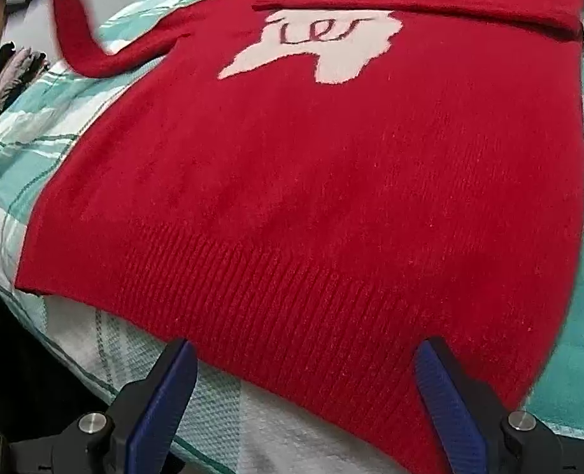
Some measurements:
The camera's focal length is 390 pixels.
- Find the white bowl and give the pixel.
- Can't see any white bowl.
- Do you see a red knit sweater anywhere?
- Yes.
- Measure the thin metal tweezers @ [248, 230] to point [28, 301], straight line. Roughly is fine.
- Not visible.
